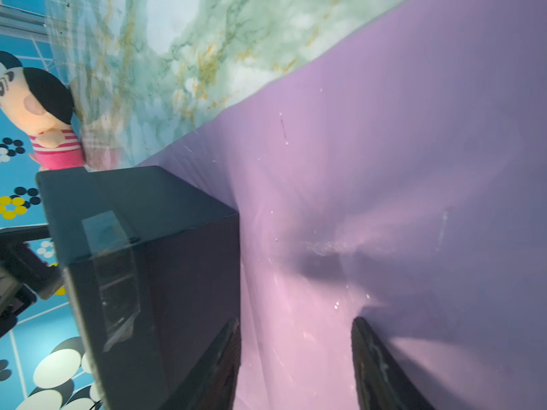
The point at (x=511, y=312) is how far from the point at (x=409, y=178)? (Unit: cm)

4.3 centimetres

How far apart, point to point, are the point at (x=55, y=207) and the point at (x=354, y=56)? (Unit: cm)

15.1 centimetres

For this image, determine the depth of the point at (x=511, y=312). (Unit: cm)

5.8 centimetres

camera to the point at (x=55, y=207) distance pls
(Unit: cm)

12.3 centimetres

